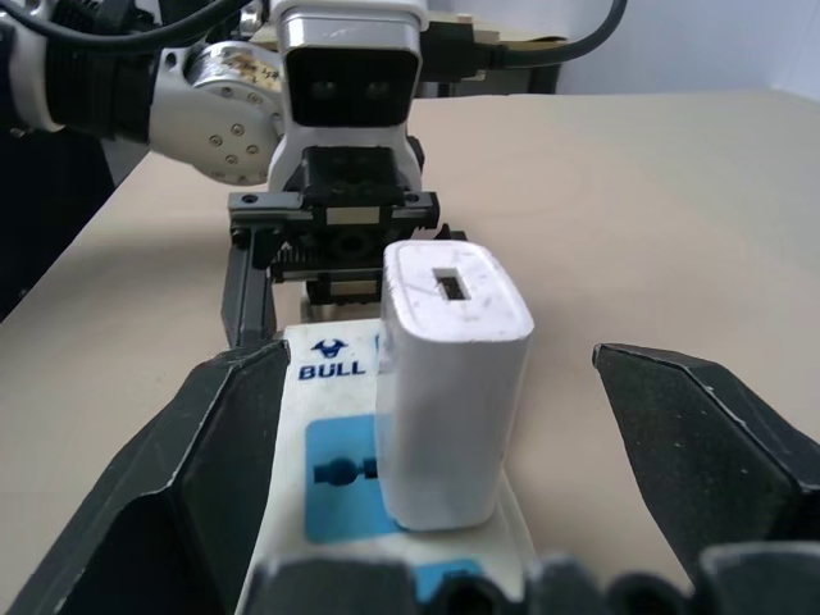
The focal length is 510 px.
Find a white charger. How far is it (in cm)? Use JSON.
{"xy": [451, 386], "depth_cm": 9.1}
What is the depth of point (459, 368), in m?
0.09
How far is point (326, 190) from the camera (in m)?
0.17
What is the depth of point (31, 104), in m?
0.22
